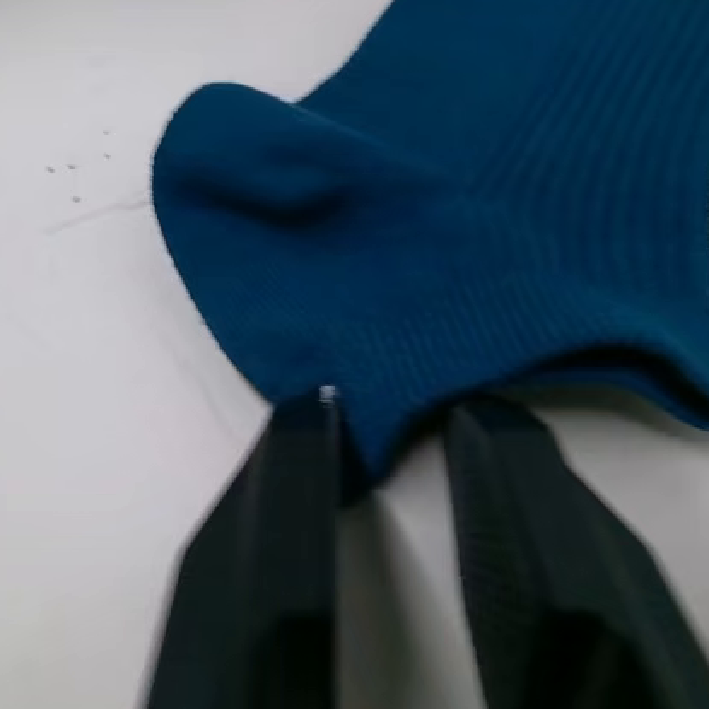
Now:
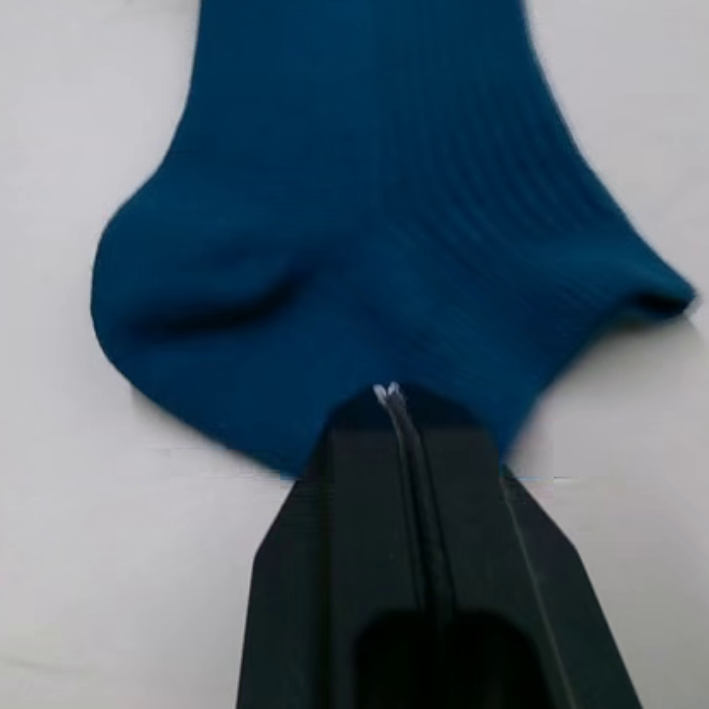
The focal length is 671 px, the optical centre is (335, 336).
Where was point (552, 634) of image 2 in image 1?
on the gripper
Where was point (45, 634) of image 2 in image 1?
out of view
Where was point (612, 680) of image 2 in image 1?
on the gripper
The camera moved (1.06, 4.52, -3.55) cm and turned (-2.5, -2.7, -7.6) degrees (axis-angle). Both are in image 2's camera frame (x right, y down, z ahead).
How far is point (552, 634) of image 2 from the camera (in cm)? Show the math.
In image 1: it moves with the camera, so can't triangulate
Depth: about 5.6 cm
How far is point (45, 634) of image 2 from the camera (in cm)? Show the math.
In image 1: out of view, so can't triangulate
Depth: about 9.7 cm
